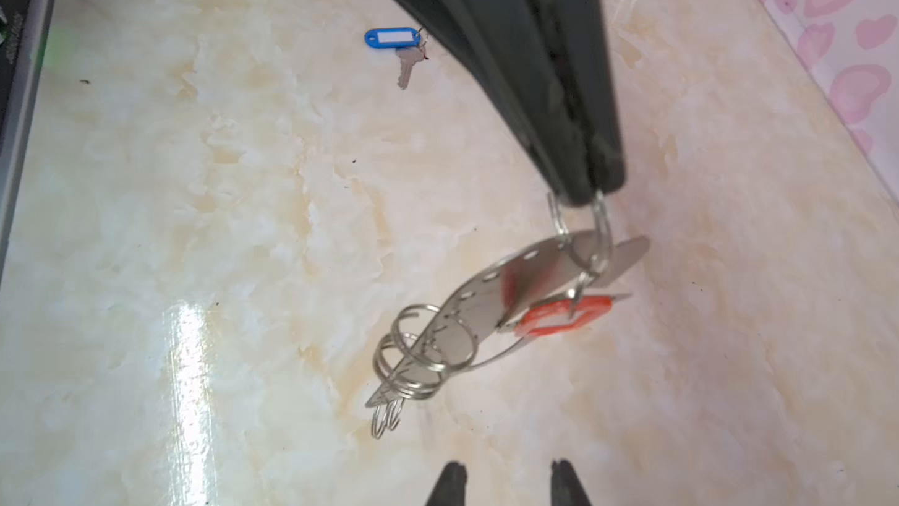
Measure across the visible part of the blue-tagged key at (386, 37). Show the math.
True span ≈ 4.8 cm
Edge pixels: (365, 39), (420, 36)
Apparent span = sqrt((420 - 365)^2 + (39 - 36)^2) = 55 px
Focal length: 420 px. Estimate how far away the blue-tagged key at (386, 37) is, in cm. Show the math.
Distance = focal length * true span / apparent span = 420 * 4.8 / 55 = 36.7 cm
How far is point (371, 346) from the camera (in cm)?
26.3
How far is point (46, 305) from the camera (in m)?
0.239
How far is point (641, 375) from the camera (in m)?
0.290
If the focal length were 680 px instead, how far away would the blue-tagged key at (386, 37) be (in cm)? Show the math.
Distance = focal length * true span / apparent span = 680 * 4.8 / 55 = 59.3 cm
